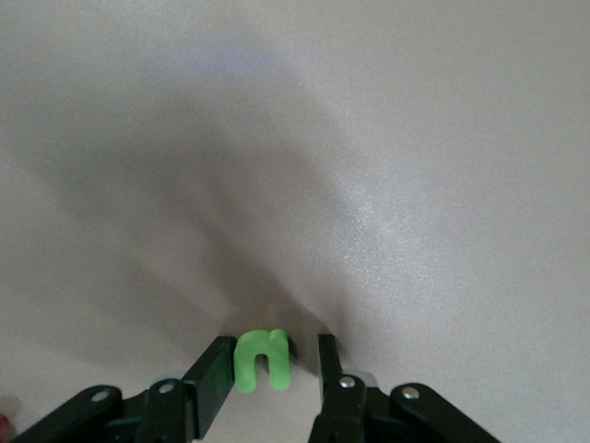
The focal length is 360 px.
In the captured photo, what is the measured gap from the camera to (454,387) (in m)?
0.160

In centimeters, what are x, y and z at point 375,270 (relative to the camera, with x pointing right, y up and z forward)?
(3.3, -2.0, 15.2)

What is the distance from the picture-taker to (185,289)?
0.149m

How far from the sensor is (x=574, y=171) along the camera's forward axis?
15.0cm

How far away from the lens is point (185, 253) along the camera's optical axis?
147 millimetres

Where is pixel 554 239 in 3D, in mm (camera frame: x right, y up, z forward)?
(112, -7, 154)

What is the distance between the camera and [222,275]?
0.488 feet

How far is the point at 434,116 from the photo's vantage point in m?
0.145

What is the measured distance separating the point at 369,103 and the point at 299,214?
0.053 m

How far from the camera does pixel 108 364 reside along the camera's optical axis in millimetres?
151

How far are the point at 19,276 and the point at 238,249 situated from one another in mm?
90

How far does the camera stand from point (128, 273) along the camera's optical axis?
0.482ft

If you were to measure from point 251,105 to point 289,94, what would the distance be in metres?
0.016

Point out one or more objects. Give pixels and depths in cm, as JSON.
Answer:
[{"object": "green letter", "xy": [245, 361], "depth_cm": 14.7}]

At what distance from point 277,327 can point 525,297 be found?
4.33 inches
